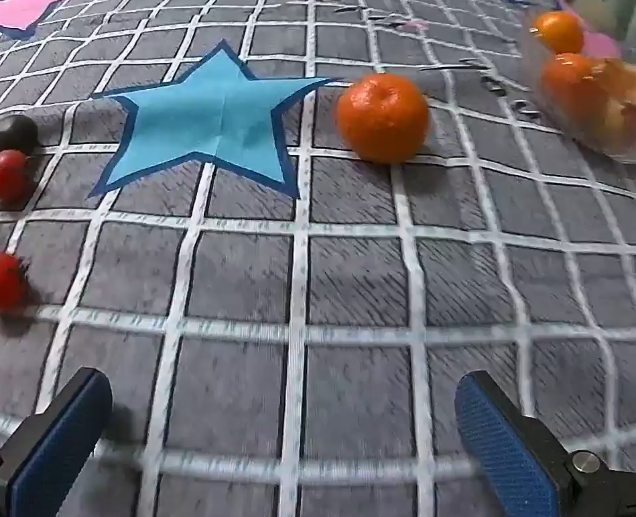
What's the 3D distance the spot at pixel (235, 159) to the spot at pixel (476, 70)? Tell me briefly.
Estimated: 0.168 metres.

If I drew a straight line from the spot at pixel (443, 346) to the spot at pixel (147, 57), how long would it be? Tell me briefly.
roughly 0.225 metres

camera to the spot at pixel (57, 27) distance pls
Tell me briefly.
Roughly 0.246 metres.

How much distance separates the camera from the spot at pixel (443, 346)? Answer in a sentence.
That's 0.129 metres.

